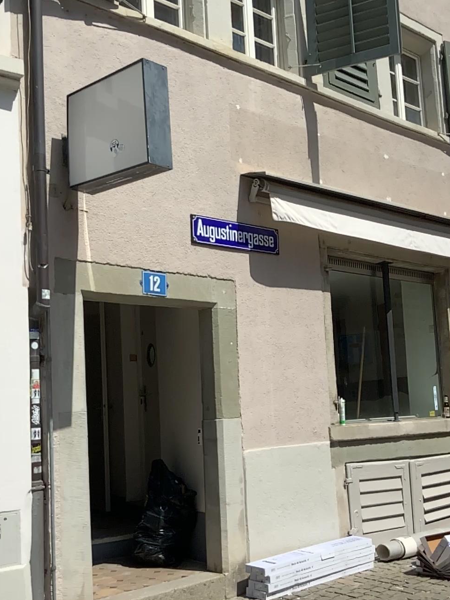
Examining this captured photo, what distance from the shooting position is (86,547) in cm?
440

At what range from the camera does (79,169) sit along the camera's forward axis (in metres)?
4.31

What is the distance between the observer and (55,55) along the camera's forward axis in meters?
4.85

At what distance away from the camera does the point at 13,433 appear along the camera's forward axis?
420 centimetres

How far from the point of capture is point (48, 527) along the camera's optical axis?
14.1 ft

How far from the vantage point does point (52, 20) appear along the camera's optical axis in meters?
4.90

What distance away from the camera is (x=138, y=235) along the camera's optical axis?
16.5ft

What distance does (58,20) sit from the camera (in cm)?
494

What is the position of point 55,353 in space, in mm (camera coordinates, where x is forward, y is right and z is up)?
(4457, -1012, -322)

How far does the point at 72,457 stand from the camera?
4409mm
